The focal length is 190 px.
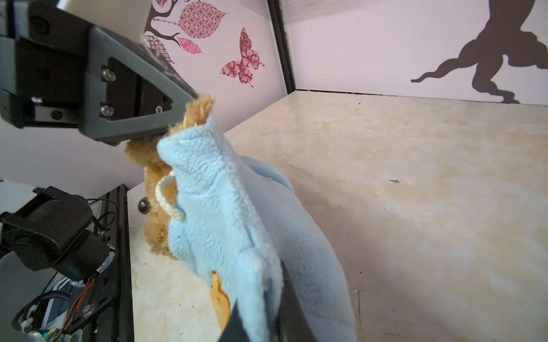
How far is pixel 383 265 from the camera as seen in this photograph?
0.225m

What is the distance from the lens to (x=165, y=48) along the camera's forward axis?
58.1 cm

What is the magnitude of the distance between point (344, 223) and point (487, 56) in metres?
0.464

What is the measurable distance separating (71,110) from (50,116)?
0.44 inches

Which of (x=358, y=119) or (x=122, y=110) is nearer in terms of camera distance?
(x=122, y=110)

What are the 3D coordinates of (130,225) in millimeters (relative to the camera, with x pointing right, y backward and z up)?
(-301, -429, -134)

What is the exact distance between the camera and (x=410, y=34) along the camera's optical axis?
475 mm

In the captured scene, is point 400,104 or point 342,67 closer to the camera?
point 400,104

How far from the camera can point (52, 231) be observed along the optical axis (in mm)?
266

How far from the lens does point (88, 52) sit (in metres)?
0.119

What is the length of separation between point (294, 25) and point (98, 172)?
806mm

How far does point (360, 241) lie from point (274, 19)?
0.779 meters

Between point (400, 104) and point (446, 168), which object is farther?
point (400, 104)

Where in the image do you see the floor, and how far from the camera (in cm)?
(415, 177), 30.5 cm

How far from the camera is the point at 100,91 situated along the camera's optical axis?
0.400ft

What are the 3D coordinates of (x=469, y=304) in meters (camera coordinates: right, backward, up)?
(0.190, -0.179, -0.125)

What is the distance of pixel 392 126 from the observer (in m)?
0.428

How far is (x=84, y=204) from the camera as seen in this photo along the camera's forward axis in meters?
0.320
